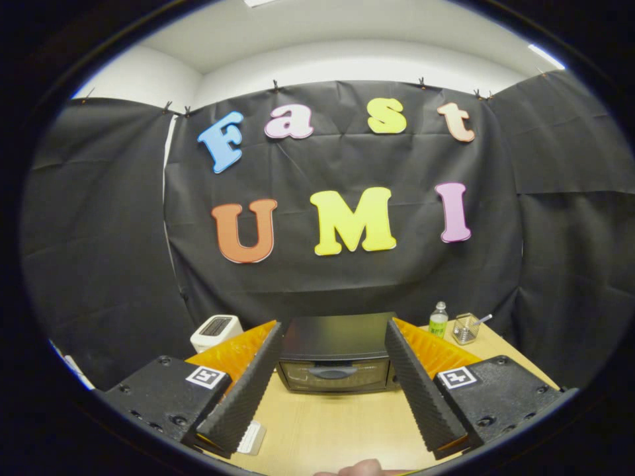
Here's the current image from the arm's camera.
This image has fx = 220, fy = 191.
When you look at this picture and think about how far things are from the camera, which would you say is nearer, the small bottle at (438, 320) or the surface at (333, 248)?
(A) the surface at (333, 248) (B) the small bottle at (438, 320)

(B) the small bottle at (438, 320)

Find out if the surface at (305, 114) is farther than 1500 millimeters from the camera
(A) No (B) Yes

(A) No

How far from the camera would you say the bar handle at (331, 372) is?
(A) 377 millimeters (B) 202 millimeters (C) 705 millimeters

(A) 377 millimeters

